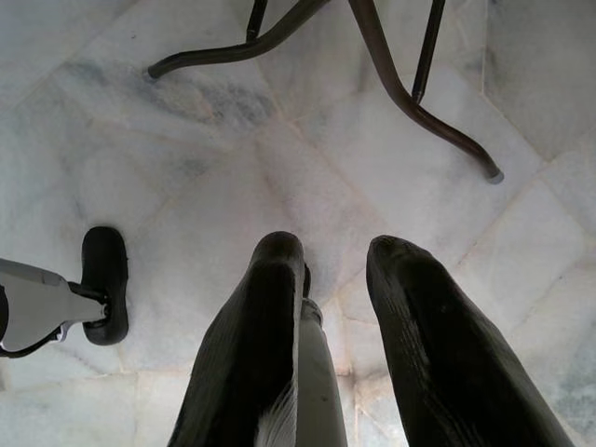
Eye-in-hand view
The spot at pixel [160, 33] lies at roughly 674 millimetres from the camera.
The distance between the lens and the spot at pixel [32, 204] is 645 millimetres.
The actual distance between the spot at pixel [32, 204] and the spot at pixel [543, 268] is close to 892 millimetres.
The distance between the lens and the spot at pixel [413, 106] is 517 millimetres.
